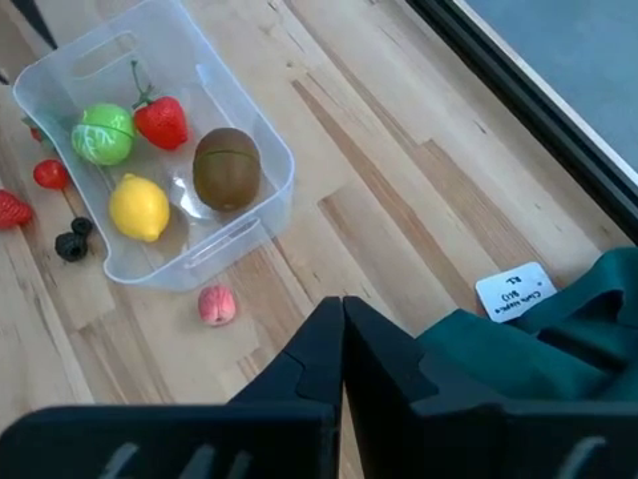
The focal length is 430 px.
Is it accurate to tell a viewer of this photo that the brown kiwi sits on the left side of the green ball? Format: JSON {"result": "no"}
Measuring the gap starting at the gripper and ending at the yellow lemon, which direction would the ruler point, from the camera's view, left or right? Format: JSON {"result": "left"}
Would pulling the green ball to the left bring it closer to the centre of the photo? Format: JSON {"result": "no"}
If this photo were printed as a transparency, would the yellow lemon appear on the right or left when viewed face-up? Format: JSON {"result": "left"}
